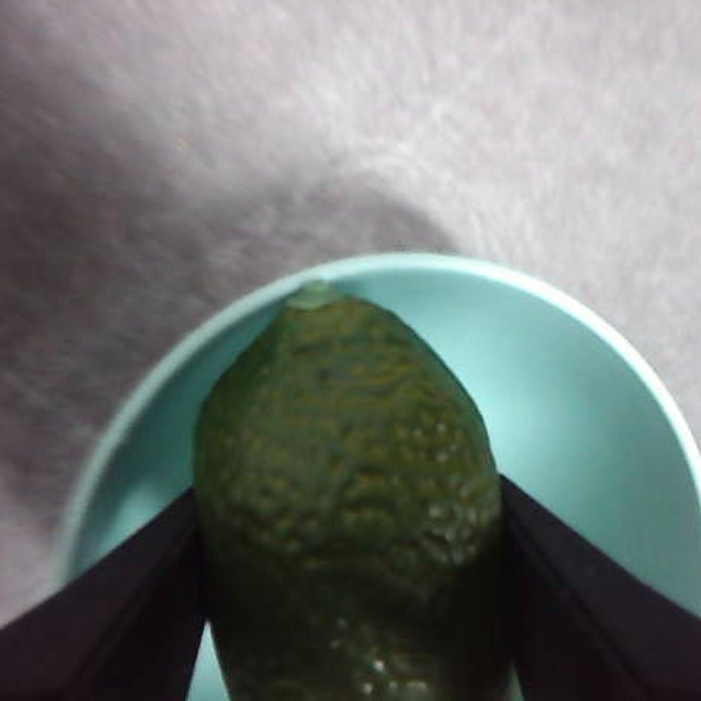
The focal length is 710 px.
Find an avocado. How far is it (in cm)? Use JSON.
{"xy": [349, 483], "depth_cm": 9.9}
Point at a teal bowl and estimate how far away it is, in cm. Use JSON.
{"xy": [588, 429], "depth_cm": 15.4}
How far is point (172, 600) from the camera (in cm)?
9.5
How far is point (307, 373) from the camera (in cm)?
11.0
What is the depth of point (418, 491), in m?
0.10
